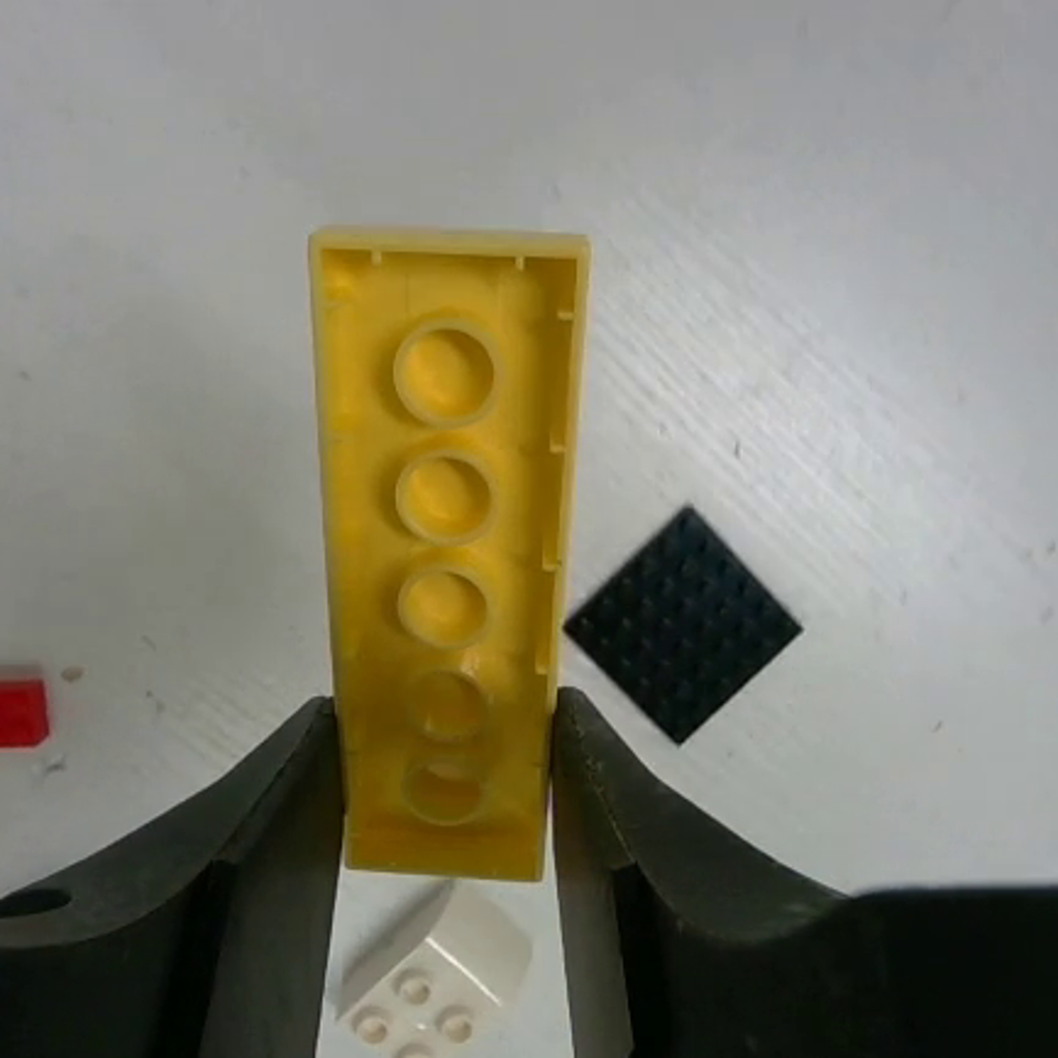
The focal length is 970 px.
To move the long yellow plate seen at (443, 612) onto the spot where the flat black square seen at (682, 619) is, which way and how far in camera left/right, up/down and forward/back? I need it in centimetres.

right: 6.0 centimetres / down: 0.5 centimetres / forward: 13.6 centimetres

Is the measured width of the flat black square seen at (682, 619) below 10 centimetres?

yes

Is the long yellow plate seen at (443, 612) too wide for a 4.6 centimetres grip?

no

